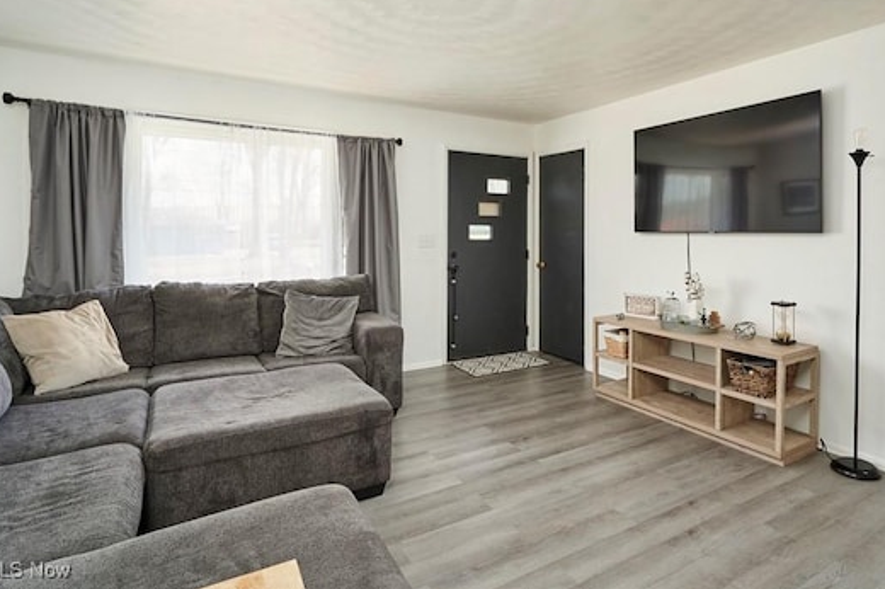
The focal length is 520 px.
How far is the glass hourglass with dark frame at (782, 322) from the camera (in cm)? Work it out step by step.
Endpoints: (783, 300), (783, 345)
Actual span ≈ 27.7 cm
Span in the image = 345 − 300 = 45 px
Depth = focal length × actual span / span in the image = 520 × 27.7 / 45 = 320.1 cm
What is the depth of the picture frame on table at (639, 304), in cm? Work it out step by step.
Endpoints: (623, 304), (659, 308)
Actual span ≈ 28.6 cm
Span in the image = √((659 − 623)² + (308 − 304)²) = 36 px
Depth = focal length × actual span / span in the image = 520 × 28.6 / 36 = 413.1 cm
